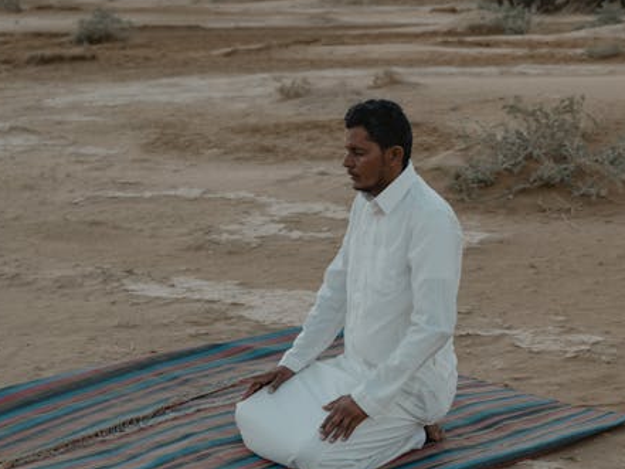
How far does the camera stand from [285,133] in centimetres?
1138

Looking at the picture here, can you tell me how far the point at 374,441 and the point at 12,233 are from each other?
4.78 m

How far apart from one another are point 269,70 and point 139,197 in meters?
7.14

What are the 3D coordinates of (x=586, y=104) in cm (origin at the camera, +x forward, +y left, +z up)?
(1148, -244, 117)

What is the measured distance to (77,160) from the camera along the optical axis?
35.4 ft

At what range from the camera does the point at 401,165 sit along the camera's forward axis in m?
4.19

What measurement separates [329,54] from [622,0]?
391 inches

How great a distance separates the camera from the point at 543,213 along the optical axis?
852cm

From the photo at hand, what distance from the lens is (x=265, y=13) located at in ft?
98.0

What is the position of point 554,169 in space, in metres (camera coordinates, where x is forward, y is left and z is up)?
(8.74, -1.65, 0.45)

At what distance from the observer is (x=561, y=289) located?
6.83 metres

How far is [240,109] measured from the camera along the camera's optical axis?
12.7 metres

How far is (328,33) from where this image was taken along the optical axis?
23161 mm

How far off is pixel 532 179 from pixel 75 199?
3222 mm

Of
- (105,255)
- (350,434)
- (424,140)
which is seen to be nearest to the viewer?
(350,434)

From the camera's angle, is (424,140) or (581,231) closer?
(581,231)

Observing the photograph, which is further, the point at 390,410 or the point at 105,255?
the point at 105,255

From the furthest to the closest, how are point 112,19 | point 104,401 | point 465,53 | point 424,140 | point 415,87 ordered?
point 112,19
point 465,53
point 415,87
point 424,140
point 104,401

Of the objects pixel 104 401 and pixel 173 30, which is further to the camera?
pixel 173 30

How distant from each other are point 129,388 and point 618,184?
464cm

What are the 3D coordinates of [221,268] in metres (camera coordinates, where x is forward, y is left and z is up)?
(7.48, 0.51, -0.20)

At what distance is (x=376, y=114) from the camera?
4.08 meters

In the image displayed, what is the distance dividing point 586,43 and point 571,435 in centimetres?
1565
